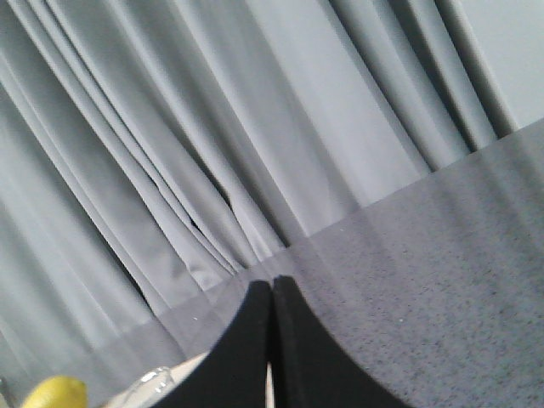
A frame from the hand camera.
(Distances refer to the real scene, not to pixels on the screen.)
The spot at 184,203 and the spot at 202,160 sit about 9.2 centimeters from each other.
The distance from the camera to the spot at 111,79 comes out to 76.3 centimeters.
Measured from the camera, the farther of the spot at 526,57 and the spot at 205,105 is the spot at 205,105.
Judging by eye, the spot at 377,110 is 69.5 centimeters from the camera.
